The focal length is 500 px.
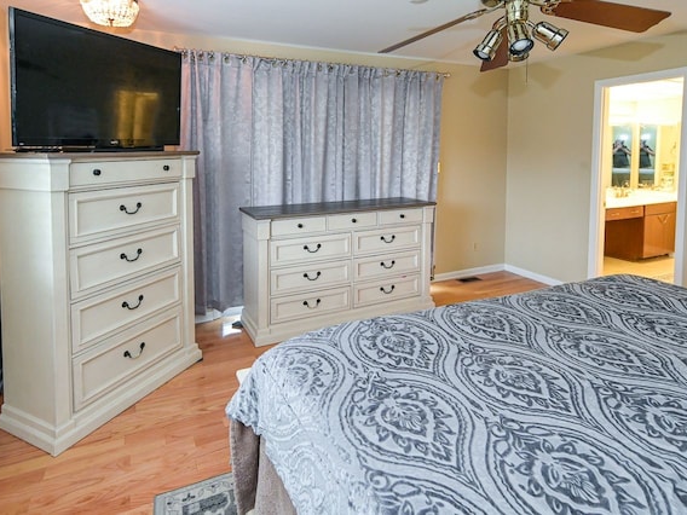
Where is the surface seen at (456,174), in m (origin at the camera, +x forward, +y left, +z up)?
(5.20, -1.16, 0.85)

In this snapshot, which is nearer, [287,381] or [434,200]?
[287,381]

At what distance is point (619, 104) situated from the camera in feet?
21.2

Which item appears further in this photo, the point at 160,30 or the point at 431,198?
the point at 431,198

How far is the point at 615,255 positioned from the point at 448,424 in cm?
614

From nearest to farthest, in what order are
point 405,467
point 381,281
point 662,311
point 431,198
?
point 405,467 → point 662,311 → point 381,281 → point 431,198

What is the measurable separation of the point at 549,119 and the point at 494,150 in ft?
2.05

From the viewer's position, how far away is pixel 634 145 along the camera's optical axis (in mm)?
6585

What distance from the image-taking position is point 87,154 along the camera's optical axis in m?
2.27

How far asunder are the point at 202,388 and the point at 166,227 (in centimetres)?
95

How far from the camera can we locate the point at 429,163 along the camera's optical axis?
4.79 meters

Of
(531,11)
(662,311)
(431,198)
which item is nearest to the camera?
(662,311)

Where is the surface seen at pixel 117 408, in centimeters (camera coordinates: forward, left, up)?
(256, 116, -78)

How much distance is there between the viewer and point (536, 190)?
17.2ft

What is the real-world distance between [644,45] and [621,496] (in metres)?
4.28

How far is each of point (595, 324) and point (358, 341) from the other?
853mm

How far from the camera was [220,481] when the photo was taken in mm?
2051

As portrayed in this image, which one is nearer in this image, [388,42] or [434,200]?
[388,42]

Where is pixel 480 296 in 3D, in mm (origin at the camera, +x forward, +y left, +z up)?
(4750, -1286, -369)

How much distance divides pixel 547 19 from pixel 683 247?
2.05 m

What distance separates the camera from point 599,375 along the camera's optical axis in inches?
54.9

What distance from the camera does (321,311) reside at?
378 cm

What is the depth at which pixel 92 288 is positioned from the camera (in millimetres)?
2378
